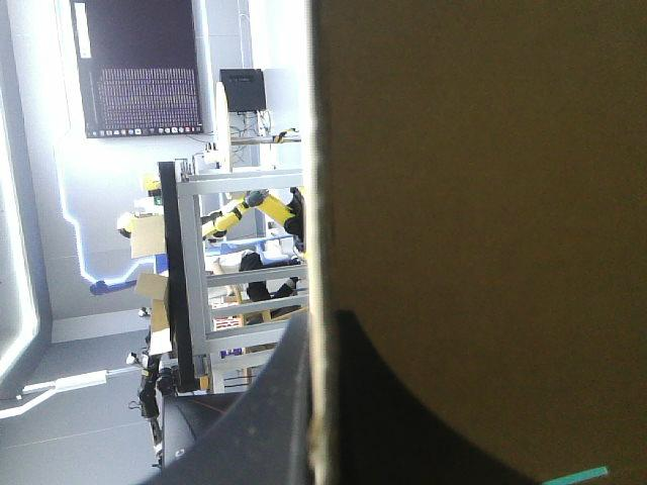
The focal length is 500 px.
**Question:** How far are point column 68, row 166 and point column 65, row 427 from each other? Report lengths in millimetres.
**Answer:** Approximately 2580 millimetres

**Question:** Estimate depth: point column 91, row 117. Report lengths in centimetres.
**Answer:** Approximately 507.9 centimetres

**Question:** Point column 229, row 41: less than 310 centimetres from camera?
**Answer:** No

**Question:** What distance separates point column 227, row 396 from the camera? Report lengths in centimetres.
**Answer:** Approximately 181.8 centimetres

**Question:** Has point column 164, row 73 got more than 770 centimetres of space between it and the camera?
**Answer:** No

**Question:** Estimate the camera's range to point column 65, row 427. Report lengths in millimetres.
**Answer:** Approximately 3650 millimetres

